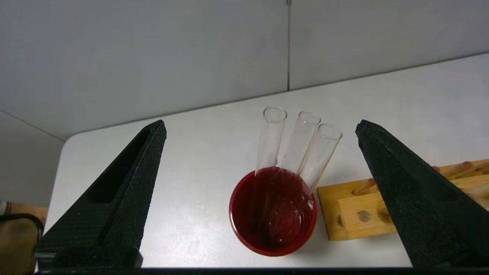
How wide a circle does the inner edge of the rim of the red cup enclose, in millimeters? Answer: Approximately 73 mm
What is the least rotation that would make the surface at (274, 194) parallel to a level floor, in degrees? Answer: Approximately 61°
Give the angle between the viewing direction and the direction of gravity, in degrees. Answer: Approximately 26°
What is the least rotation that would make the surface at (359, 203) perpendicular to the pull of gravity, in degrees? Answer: Approximately 3°
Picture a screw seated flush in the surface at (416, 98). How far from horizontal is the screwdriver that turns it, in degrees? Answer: Approximately 90°
